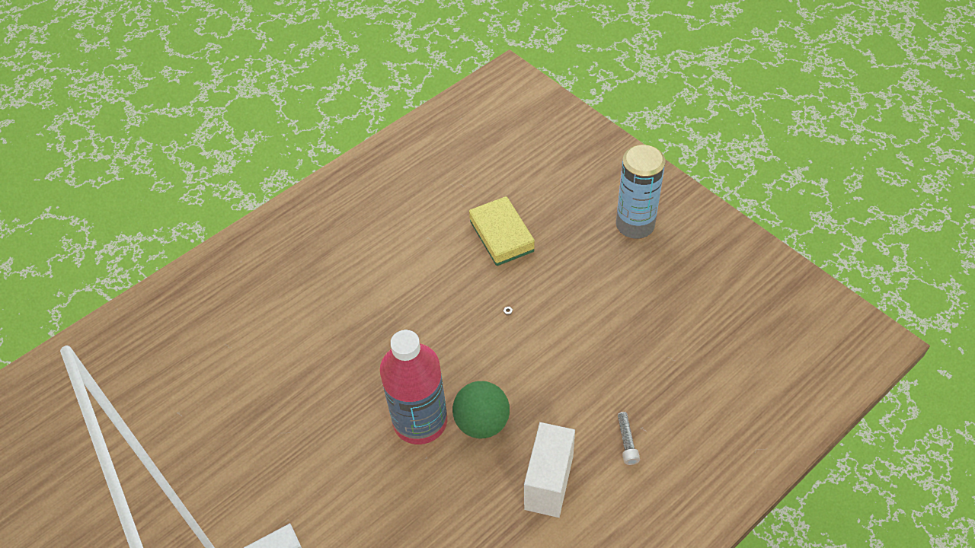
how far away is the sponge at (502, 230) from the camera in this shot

Approx. 1287 mm.

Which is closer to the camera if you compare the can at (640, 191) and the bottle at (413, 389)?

The bottle.

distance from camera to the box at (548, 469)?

Approx. 1032 mm.

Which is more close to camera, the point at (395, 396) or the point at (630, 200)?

The point at (395, 396).

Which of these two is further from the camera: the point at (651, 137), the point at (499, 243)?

The point at (651, 137).

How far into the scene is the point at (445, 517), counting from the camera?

Approx. 1077 mm.

